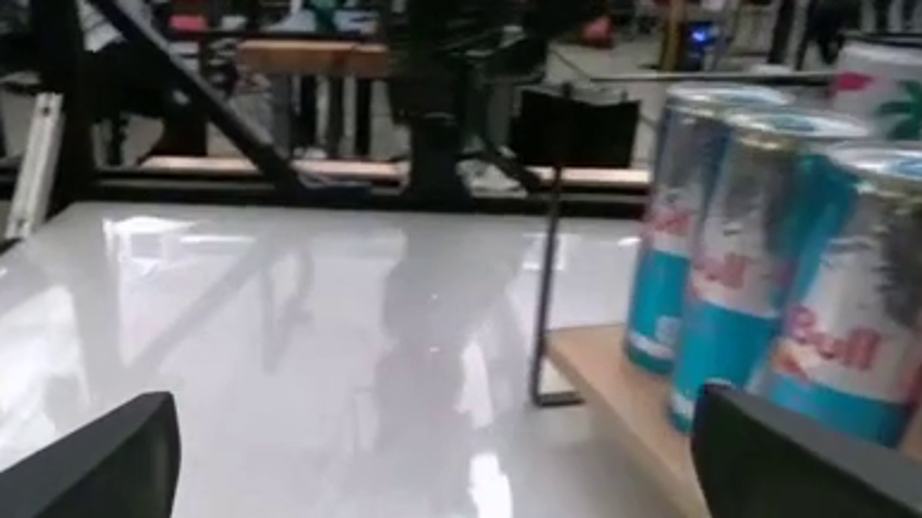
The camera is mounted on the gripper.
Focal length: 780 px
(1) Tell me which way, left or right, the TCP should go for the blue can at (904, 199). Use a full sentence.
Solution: The blue can at (904, 199) lies to the gripper's right.
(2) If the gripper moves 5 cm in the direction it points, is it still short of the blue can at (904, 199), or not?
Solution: yes
